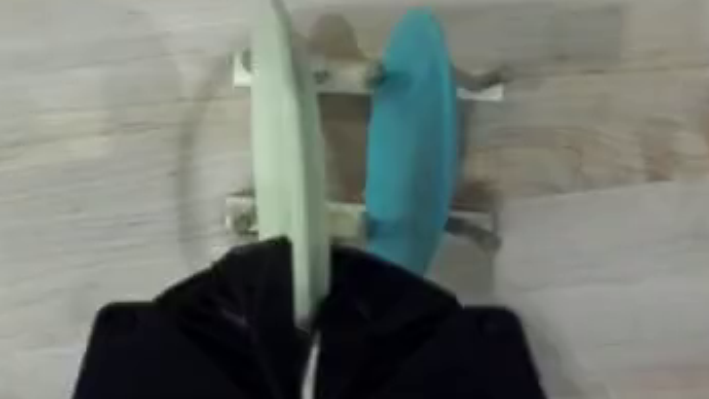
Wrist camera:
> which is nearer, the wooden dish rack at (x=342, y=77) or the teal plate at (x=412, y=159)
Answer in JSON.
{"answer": "teal plate"}
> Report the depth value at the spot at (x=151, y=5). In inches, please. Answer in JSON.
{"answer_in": 14.2}
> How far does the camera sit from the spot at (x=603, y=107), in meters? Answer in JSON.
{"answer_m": 0.373}
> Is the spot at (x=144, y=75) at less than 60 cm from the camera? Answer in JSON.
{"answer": true}
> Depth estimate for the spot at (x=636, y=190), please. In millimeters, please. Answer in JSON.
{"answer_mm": 376}
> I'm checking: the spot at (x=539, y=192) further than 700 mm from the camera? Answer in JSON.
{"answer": false}
